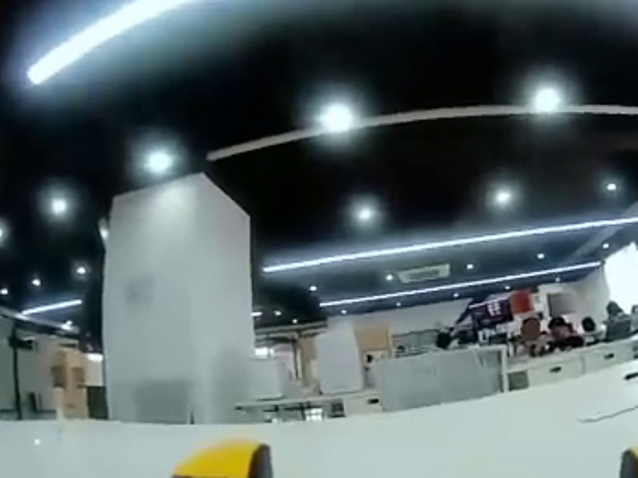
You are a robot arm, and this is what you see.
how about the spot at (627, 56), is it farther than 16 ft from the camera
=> No
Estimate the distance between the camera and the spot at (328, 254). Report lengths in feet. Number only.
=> 19.1
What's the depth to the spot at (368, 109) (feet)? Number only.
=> 10.4
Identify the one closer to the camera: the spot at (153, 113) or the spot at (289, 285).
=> spot at (153, 113)
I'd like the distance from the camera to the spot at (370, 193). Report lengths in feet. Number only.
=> 14.9
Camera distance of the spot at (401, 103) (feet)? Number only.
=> 10.2
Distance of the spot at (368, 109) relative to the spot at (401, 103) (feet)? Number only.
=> 0.9
